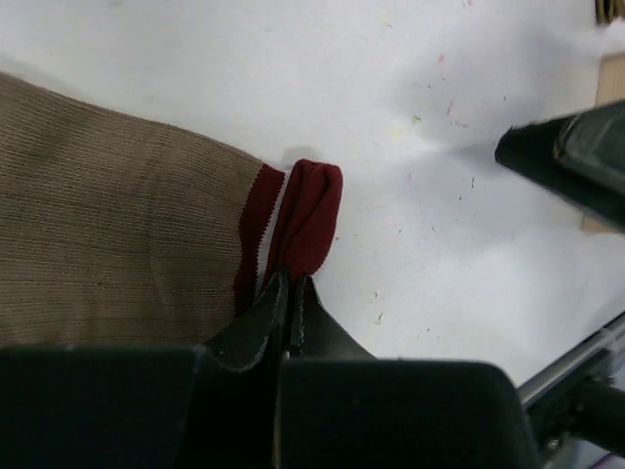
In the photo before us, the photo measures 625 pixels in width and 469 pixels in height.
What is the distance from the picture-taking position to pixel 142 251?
0.125 m

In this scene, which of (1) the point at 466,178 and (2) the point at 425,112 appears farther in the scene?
(1) the point at 466,178

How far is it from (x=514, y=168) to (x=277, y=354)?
0.134 meters

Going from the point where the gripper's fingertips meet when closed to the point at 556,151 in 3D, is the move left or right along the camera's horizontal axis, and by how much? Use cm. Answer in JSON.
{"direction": "right", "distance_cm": 8.4}

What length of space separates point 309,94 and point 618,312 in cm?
55.7

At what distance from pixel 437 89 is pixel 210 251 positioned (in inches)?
6.09

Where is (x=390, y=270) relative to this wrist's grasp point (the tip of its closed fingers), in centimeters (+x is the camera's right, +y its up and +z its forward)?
(4.9, 0.0, 5.9)

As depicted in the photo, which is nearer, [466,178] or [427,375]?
[427,375]

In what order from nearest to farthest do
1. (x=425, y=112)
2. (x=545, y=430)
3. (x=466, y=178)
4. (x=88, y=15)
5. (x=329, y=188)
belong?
(x=88, y=15) → (x=329, y=188) → (x=425, y=112) → (x=466, y=178) → (x=545, y=430)

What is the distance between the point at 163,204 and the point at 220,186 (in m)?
0.021

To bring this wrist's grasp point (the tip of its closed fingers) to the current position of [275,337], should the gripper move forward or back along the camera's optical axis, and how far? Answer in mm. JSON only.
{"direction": "back", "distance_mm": 64}

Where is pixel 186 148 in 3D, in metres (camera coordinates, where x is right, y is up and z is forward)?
(-0.042, 0.030, 0.129)

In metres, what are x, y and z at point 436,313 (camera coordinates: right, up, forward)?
(0.079, -0.048, 0.241)

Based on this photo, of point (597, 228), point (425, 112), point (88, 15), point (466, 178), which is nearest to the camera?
point (88, 15)

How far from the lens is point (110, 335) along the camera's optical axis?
12.0 centimetres

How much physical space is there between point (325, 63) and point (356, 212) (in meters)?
0.069

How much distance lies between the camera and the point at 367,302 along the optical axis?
0.659ft

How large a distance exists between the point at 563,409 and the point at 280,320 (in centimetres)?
42.2

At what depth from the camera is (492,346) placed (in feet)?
0.969

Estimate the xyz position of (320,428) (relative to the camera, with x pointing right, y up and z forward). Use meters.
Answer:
(0.001, -0.015, 0.030)

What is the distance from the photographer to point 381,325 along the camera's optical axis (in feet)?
0.692

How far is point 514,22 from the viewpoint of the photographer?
9.77 inches

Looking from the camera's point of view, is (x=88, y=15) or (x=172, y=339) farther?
(x=172, y=339)

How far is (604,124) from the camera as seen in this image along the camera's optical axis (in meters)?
0.114

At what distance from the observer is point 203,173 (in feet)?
0.437

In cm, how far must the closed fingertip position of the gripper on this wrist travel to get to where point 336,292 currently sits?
4.2

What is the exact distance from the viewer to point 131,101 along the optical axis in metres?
0.121
